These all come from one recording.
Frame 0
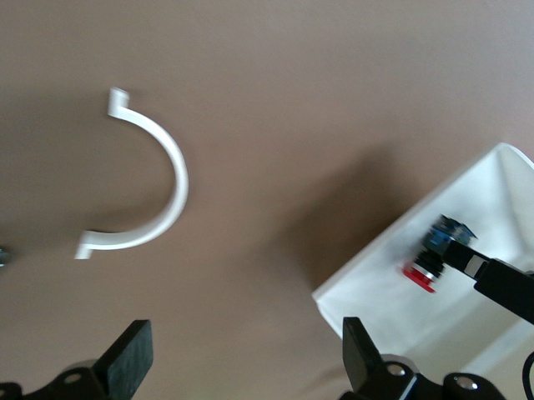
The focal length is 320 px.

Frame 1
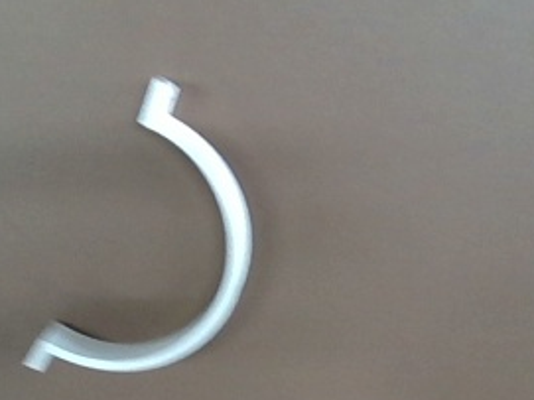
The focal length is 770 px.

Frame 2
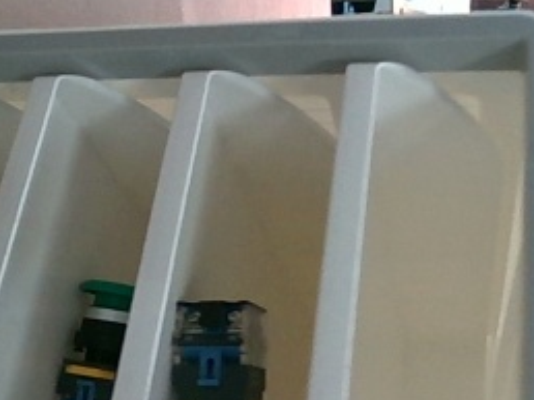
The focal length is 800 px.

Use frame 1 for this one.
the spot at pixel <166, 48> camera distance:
0.436 m
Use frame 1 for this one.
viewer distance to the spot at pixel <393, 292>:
0.449 m
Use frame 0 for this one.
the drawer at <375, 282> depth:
0.356 m
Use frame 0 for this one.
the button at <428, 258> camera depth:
0.340 m
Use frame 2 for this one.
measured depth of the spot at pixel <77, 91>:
0.329 m
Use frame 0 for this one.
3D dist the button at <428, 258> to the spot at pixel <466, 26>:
0.310 m
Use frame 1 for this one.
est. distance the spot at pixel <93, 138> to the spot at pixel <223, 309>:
0.125 m
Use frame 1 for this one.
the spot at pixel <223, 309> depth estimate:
0.447 m
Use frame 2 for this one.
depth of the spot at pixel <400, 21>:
0.299 m
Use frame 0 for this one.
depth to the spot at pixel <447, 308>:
0.414 m
